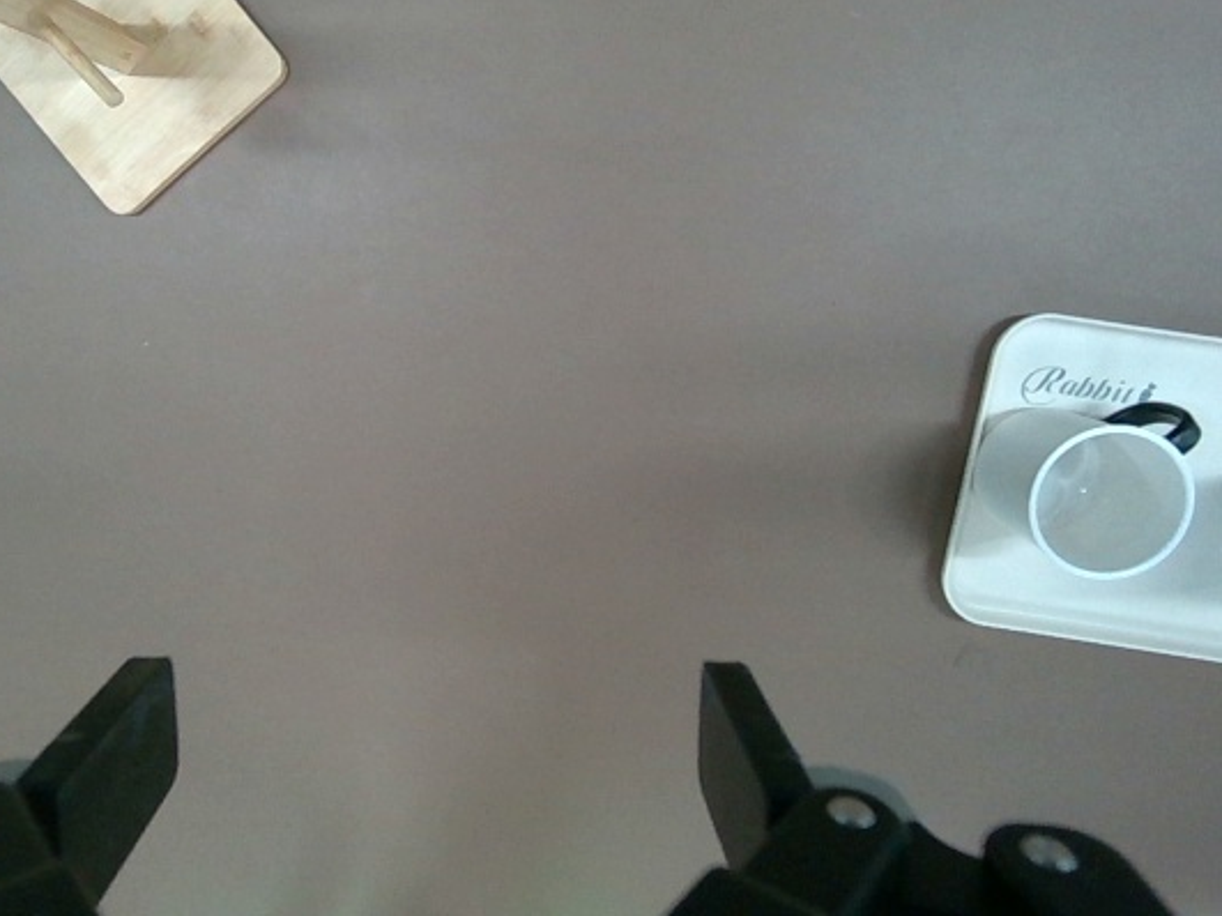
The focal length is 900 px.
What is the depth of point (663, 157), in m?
0.601
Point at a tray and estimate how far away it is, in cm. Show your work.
Position in the image: (1062, 362)
Edges: (1078, 638), (1124, 324)
Size in the image = sqrt((1124 - 1078)^2 + (638 - 324)^2) = 317 px
True size ≈ 22.2 cm
Depth = focal length * true size / size in the image = 900 * 22.2 / 317 = 63.0 cm
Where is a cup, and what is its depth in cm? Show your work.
Position in the image: (1101, 491)
Edges: (1088, 417), (1088, 576)
Size in the image = 576 - 417 = 159 px
True size ≈ 9.8 cm
Depth = focal length * true size / size in the image = 900 * 9.8 / 159 = 55.5 cm
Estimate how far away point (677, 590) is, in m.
0.639
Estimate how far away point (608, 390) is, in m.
0.623
